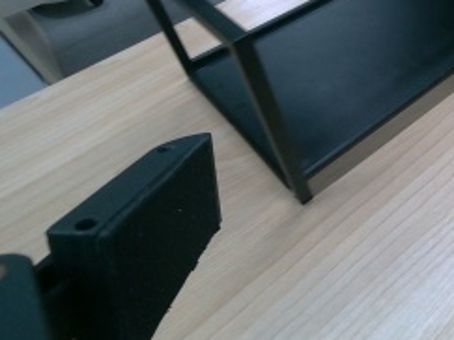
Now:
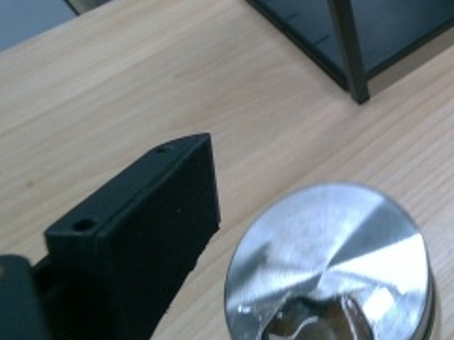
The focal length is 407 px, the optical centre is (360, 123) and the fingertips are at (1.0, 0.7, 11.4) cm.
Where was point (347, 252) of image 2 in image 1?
out of view
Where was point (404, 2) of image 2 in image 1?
[348, 92]
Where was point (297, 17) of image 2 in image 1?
[243, 108]
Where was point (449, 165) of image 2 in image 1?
[389, 272]
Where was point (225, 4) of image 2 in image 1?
[173, 88]
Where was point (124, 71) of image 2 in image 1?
[63, 166]
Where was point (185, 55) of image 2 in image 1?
[130, 147]
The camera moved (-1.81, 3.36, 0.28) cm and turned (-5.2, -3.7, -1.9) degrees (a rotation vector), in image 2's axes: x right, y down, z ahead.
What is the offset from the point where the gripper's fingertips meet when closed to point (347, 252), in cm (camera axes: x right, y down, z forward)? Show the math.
Same point in image 1: out of view, so can't triangulate
Estimated depth ≈ 13.3 cm
Right of the camera = (x - centre x) · depth / focal length = (347 - 360) · 13.3 / 407 = -0.4 cm
Down from the camera = (y - centre y) · depth / focal length = (252 - 123) · 13.3 / 407 = 4.2 cm
From the fingertips = (right, down, depth) - fingertips = (-0.4, 4.2, 13.3) - (1.0, 0.7, 11.4) = (-1.4, 3.5, 1.9) cm
Between the fingers? no
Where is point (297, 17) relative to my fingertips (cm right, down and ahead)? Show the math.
Same point in image 1: (243, 108)
Lens distortion: small
With the camera's turn undone = (243, 108) rotated by (5.2, 3.7, 1.9) degrees = (271, 68)
Parallax in y = 68 - 17 = 51 px
Pixels from centre = 68 - 123 = -55 px
Depth = (focal length · move down - pixels from centre · move ahead) / parallax = (407 · 3.36 - (-55) · 0.28) / 51 = (1367.52 - (-15.4)) / 51 = 1382.92 / 51 = 27.1 cm
Right of the camera = (x - centre x) · depth / focal length = (297 - 360) · 27.1 / 407 = -4.2 cm
Down from the camera = (y - centre y) · depth / focal length = (17 - 123) · 27.1 / 407 = -7.1 cm
From the fingertips = (right, down, depth) - fingertips = (-4.2, -7.1, 27.1) - (1.0, 0.7, 11.4) = (-5.2, -7.8, 15.7) cm
Between the fingers? no
